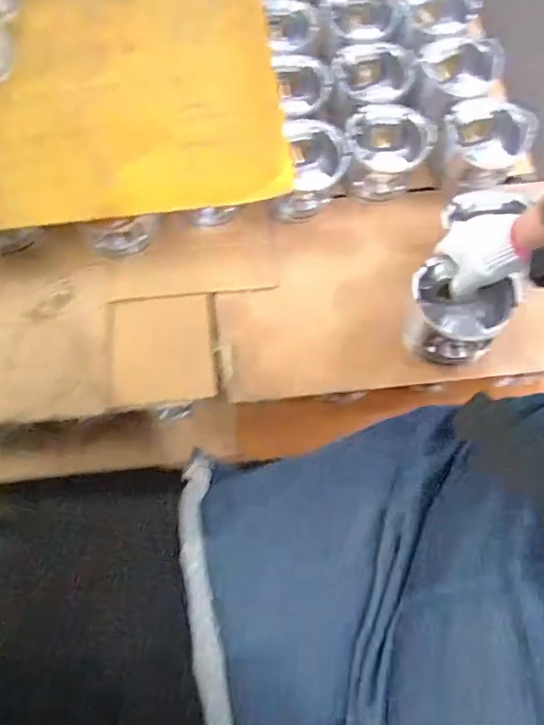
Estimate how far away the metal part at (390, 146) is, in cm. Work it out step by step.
Endpoints: (389, 104), (389, 198)
Real span ≈ 13.5 cm
Span in pixels = 198 - 104 = 94 px
Focal length ≈ 530 px
Distance from the camera = focal length · real span / span in pixels = 530 · 13.5 / 94 = 76.1 cm
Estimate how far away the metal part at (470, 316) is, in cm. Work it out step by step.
Endpoints: (412, 281), (520, 302)
Real span ≈ 13.1 cm
Span in pixels = √((520 - 412)² + (302 - 281)²) = 110 px
Distance from the camera = focal length · real span / span in pixels = 530 · 13.1 / 110 = 63.1 cm
